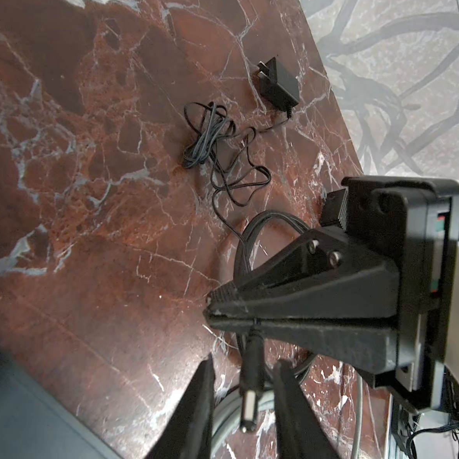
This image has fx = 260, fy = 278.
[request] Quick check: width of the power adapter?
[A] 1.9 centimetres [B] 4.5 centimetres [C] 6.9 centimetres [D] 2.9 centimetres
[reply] B
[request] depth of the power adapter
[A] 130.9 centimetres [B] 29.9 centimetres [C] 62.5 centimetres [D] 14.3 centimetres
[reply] B
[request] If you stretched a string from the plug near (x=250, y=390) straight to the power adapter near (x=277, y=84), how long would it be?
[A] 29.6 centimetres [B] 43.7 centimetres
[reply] A
